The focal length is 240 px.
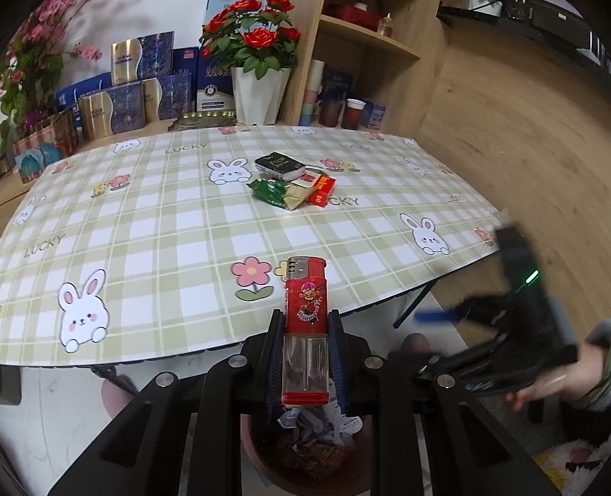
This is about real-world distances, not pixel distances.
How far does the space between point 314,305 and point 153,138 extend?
0.575 meters

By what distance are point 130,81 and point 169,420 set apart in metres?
0.894

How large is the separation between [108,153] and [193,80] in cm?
42.6

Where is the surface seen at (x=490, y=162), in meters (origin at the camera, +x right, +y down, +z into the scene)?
(0.608, -0.285, 0.592)

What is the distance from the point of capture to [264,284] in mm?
239

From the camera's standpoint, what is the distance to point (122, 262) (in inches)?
8.57

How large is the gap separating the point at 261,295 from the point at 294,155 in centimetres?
34.0

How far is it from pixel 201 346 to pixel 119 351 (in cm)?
8.1

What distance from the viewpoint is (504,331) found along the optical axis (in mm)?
143

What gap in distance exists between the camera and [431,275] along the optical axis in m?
0.295

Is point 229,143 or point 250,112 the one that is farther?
point 250,112

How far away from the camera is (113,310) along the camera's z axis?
17.7cm

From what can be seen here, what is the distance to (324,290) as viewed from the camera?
13.7 centimetres

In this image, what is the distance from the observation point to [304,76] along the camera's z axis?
55.8 centimetres

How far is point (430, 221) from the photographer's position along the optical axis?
1.292 feet

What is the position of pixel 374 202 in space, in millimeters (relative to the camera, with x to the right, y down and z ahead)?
(116, -77, 395)

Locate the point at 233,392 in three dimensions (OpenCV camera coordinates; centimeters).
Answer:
(-2.2, 4.5, 6.3)

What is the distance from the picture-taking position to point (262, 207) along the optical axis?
1.074 ft

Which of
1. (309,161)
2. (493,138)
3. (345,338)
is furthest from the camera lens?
(493,138)

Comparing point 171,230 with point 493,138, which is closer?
point 171,230

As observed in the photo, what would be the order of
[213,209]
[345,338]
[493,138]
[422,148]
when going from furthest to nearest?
[422,148]
[493,138]
[213,209]
[345,338]

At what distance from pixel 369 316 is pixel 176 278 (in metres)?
0.712

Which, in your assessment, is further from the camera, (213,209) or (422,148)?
(422,148)
